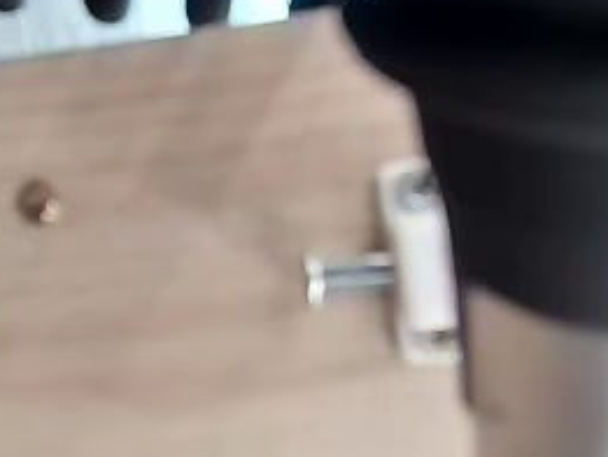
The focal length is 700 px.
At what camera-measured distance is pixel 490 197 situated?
0.058m

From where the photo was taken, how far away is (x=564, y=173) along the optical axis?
53mm

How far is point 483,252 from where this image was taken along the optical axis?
0.064 meters

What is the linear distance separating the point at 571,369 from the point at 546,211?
1.6 centimetres

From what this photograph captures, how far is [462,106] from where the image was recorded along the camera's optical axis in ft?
0.176

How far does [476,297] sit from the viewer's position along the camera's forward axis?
0.224ft

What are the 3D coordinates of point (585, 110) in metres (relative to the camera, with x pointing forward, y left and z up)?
(0.050, -0.019, 0.008)

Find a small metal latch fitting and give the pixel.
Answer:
[413, 262]

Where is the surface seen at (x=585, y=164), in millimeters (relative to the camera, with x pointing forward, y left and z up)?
(52, -19, 5)

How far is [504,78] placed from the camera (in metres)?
0.051

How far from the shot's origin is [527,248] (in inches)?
2.28

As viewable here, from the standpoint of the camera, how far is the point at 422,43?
0.053 metres
